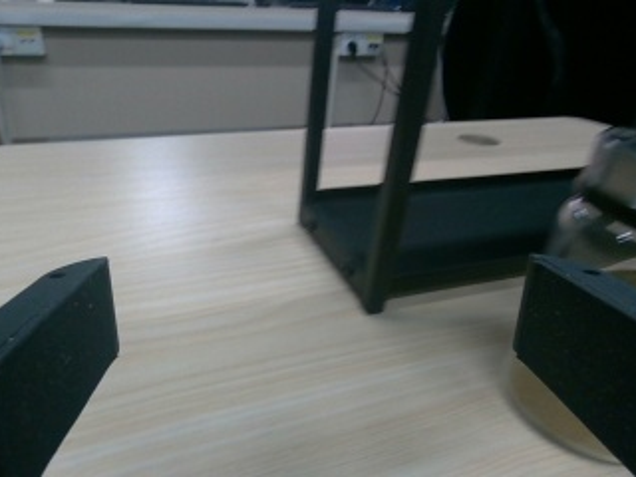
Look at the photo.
how far between pixel (54, 82) and pixel (150, 199)
I need it in cm. Round it. Answer: 116
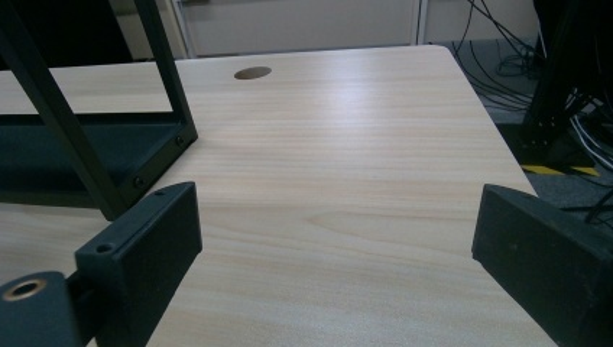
how far between pixel (376, 107) and the rack leg at (87, 166)
I need it in cm. Round it. Answer: 13
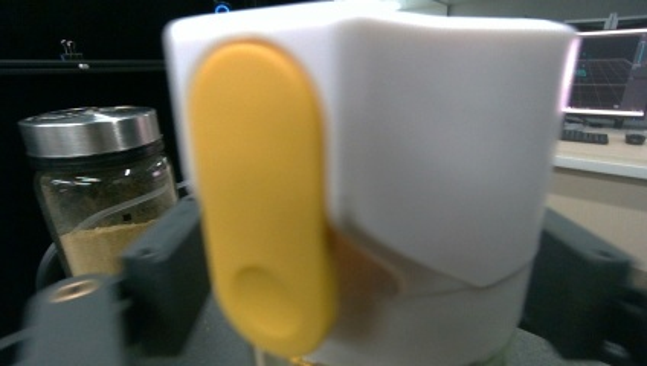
how far between pixel (601, 64) and pixel (618, 180)
I need it in cm. Round it. Answer: 66
